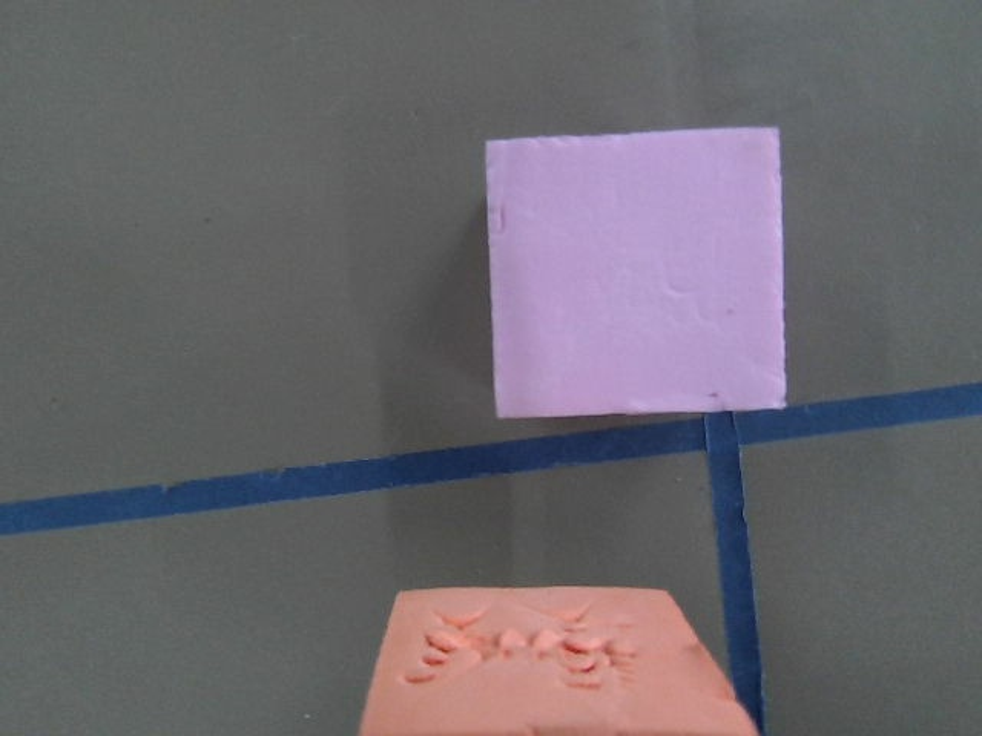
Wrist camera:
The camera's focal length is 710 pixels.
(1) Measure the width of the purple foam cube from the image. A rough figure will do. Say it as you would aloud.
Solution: six centimetres
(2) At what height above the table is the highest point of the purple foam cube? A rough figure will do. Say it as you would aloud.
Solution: six centimetres
